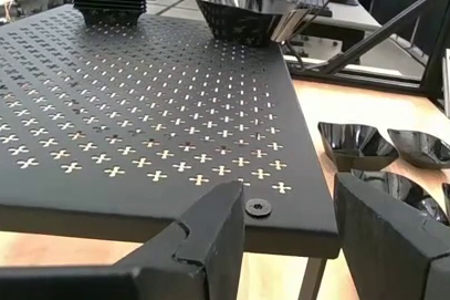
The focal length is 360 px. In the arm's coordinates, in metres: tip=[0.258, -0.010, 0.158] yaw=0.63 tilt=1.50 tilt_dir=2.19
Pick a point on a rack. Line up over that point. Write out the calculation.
Rack: pixel (289, 242)
Spot straight below the gripper: (274, 239)
Error right in the image ≈ 0.006 m
Error up in the image ≈ 0.003 m
Image right, in the arm's axes = (cos(yaw), sin(yaw)) = (cos(0.63), sin(0.63)) = (0.808, 0.589)
Image up, in the arm's axes = (-sin(yaw), cos(yaw)) = (-0.589, 0.808)
Move = error right * image right + error up * image up = 0.006 * (0.808, 0.589) + 0.003 * (-0.589, 0.808) = (0.003, 0.006) m
Target = tip + move = (0.258, -0.010) + (0.003, 0.006) = (0.261, -0.004) m
Distance to move = sqrt(0.003^2 + 0.006^2) = 0.007 m
Lined up before moving (within 0.02 m)? 0.007 < 0.02, so yes
